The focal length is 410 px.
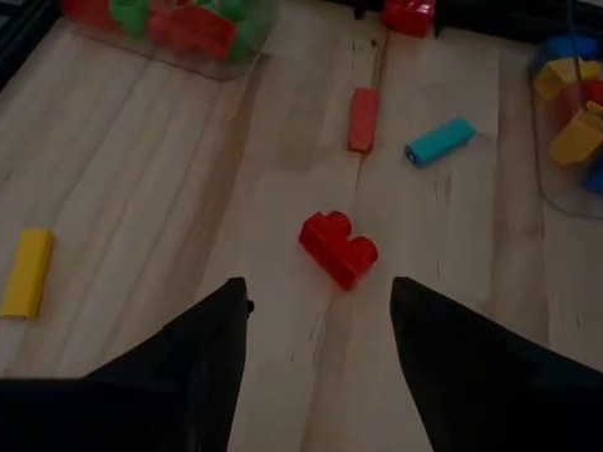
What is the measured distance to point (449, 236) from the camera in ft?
1.255

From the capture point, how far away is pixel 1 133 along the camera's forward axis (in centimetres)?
39.4

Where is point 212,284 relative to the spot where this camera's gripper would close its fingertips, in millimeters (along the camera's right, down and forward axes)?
(-82, 30, 233)

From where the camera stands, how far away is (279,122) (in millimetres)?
428

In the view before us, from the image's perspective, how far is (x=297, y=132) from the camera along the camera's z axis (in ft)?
1.391

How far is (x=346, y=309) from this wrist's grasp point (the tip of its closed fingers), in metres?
0.240

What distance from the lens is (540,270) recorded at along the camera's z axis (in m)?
0.374

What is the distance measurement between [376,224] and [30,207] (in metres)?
0.318

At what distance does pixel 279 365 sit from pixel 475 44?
44.8cm

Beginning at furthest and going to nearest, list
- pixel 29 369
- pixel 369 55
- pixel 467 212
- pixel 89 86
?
1. pixel 369 55
2. pixel 89 86
3. pixel 467 212
4. pixel 29 369

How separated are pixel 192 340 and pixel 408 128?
0.411 meters

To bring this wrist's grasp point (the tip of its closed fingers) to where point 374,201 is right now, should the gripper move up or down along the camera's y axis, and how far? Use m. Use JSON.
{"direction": "up", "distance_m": 0.043}

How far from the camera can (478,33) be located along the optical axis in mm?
517

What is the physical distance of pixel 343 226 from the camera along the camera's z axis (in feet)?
1.140

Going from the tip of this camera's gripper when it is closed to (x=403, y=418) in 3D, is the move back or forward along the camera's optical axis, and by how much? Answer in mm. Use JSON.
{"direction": "forward", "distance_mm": 198}

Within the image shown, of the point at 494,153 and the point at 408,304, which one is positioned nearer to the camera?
the point at 408,304

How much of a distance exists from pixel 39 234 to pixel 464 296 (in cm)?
36.7

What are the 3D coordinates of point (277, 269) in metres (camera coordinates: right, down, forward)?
(-0.022, 0.038, 0.354)

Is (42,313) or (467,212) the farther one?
(467,212)

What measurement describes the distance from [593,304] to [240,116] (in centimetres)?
37.7

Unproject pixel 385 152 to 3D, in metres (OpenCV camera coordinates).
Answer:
(0.085, -0.075, 0.421)

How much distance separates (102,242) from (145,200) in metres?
0.054

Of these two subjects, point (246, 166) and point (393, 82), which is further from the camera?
point (393, 82)

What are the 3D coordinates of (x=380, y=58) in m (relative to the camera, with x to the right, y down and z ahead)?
(0.092, -0.198, 0.483)

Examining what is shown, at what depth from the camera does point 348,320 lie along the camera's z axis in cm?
33.8

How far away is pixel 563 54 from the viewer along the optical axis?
1.508 ft

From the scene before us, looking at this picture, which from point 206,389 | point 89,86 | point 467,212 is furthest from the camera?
point 89,86
